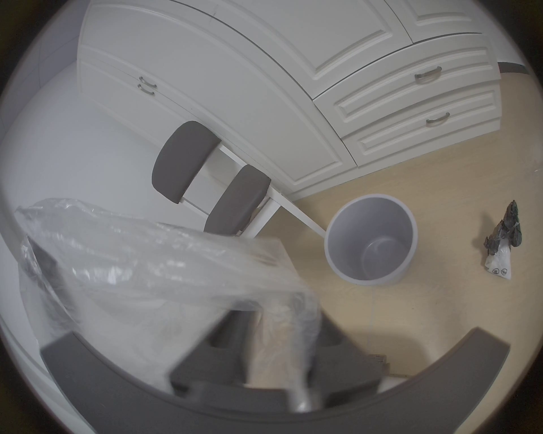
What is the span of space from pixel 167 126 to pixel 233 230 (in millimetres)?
706

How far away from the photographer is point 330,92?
365mm

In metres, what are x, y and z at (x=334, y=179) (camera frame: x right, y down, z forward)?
(0.333, -0.201, 0.726)

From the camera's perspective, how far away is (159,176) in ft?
1.903

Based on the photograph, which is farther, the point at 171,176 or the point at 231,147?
the point at 231,147

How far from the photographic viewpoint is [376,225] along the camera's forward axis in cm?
41.2

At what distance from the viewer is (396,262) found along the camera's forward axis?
39.0 centimetres

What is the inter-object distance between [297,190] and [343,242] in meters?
0.507

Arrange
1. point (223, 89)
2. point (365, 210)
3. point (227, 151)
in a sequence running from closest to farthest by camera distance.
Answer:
point (365, 210)
point (223, 89)
point (227, 151)

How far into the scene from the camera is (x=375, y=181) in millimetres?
586

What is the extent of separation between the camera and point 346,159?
59.1 centimetres

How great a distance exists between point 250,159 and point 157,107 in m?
0.560

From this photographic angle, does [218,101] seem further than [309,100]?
Yes

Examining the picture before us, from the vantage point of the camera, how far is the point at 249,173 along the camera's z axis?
523 millimetres

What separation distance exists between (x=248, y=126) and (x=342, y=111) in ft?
1.233

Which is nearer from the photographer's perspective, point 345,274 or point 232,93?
point 345,274

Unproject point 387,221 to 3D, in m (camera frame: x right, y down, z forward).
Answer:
(0.346, 0.013, 0.369)

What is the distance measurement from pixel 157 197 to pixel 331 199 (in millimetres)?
1145

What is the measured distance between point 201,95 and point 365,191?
0.830 meters

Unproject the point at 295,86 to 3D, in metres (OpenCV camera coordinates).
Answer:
(0.080, -0.435, 0.384)

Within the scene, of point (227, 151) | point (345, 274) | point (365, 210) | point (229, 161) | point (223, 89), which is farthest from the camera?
point (229, 161)

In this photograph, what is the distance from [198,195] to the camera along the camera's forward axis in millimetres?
1093

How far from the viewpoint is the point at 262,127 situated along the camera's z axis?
0.552 meters
